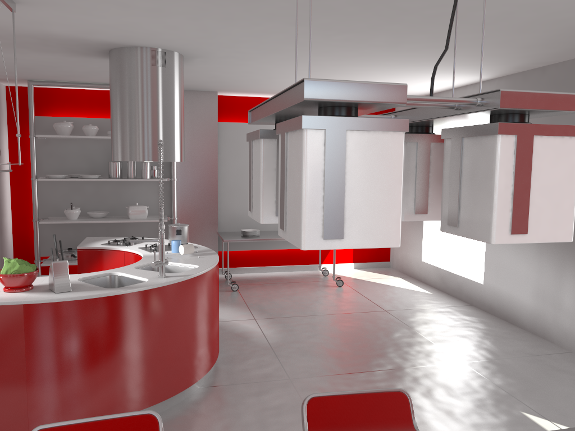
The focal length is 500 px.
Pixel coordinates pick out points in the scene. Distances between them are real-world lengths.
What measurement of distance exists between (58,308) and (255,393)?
1.52 m

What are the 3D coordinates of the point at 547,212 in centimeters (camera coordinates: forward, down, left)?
(52, 0, -27)

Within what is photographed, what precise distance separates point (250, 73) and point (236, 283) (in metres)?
2.89

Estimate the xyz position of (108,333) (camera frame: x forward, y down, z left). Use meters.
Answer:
(2.95, 0.70, 1.06)

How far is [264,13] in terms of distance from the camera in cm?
318

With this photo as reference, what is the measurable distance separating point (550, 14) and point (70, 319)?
344 centimetres

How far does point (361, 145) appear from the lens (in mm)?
459

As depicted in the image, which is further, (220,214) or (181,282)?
(220,214)

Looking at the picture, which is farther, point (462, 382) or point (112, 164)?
point (112, 164)

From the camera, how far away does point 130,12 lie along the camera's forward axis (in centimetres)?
319

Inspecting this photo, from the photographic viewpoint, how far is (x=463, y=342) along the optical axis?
4678 millimetres

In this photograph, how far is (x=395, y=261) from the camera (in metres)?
7.85

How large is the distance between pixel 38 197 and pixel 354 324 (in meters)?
4.30

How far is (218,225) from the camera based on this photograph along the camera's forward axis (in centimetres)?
699

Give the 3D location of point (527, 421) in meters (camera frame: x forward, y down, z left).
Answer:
(3.24, 1.34, -1.56)

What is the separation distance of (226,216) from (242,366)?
3.22 m

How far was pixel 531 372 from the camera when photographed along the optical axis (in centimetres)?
401

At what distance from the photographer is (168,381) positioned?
3.27m

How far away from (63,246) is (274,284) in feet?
9.24

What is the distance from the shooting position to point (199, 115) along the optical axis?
6.70 m

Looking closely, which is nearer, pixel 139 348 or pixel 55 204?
pixel 139 348

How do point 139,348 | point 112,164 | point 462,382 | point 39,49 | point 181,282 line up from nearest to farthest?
point 139,348 < point 181,282 < point 462,382 < point 39,49 < point 112,164

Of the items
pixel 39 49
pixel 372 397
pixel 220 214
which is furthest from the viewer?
pixel 220 214
